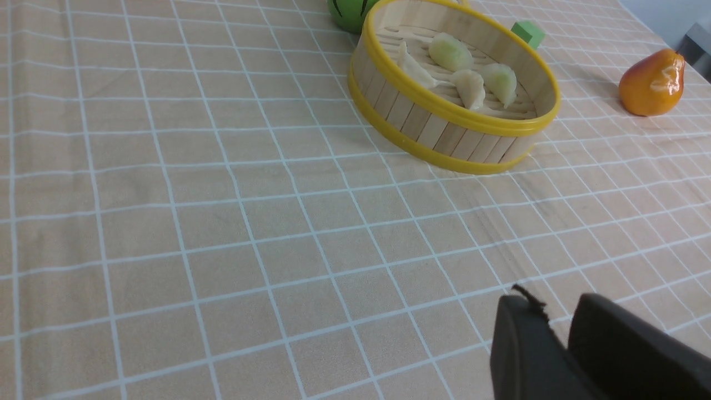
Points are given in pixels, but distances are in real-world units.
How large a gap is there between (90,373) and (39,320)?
43mm

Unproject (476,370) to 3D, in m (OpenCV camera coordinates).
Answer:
(0.085, 0.119, 0.364)

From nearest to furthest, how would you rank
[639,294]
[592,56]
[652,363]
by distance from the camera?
[652,363] → [639,294] → [592,56]

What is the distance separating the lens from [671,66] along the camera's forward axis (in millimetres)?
692

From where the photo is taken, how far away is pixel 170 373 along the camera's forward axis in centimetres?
28.9

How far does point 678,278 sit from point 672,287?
21 millimetres

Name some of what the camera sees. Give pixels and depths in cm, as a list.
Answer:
- steamer (444,133): 47.4 cm

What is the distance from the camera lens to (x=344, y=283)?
373 millimetres

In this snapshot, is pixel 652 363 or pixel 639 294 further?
pixel 639 294

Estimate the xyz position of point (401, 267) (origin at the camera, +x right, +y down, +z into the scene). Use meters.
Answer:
(0.034, 0.049, 0.403)

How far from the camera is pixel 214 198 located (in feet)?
1.255

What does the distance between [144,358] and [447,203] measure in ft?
0.964

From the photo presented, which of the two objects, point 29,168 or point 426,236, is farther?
point 426,236

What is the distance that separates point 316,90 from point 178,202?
0.692ft

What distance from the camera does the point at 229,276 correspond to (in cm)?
34.3

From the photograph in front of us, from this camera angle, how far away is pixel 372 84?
19.35 inches

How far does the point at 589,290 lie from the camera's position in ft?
1.533

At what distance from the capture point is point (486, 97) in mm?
563
